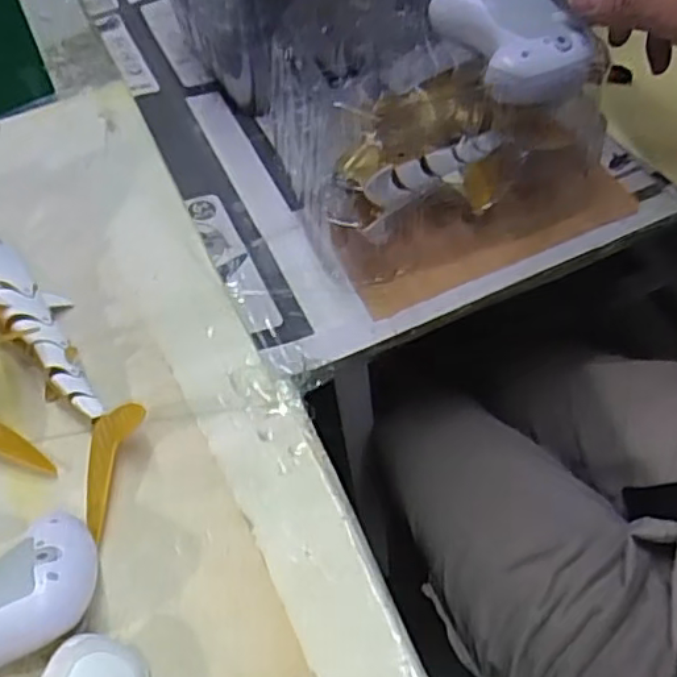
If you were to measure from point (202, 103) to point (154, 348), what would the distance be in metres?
0.243

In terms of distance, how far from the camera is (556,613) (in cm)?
52.5

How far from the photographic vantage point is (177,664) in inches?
14.47

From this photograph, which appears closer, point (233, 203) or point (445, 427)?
point (233, 203)

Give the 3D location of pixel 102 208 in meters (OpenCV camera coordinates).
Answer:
(-0.173, -0.094, 0.552)

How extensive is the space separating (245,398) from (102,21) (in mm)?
436

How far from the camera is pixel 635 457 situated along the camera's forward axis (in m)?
0.614

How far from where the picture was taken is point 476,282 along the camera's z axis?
1.617 feet

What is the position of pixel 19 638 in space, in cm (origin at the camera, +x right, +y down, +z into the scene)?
(-15.3, 14.4, 34.8)

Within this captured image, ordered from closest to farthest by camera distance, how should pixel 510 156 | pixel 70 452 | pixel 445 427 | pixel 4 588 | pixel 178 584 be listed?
pixel 4 588, pixel 178 584, pixel 70 452, pixel 510 156, pixel 445 427

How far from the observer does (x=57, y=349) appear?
45.9 cm

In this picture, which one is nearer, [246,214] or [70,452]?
[70,452]

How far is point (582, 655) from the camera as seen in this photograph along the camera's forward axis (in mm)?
505

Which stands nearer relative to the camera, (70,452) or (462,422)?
(70,452)

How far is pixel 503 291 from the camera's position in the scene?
0.495 m

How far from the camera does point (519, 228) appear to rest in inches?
20.78

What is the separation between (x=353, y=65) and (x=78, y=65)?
0.840 ft

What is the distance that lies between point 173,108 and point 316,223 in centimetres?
18.0

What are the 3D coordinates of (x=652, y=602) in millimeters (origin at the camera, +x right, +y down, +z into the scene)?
(222, 186, 507)

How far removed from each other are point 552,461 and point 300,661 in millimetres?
334

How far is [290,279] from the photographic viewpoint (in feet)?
1.667

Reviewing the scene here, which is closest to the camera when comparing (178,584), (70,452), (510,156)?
(178,584)

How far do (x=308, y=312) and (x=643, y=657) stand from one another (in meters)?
0.323
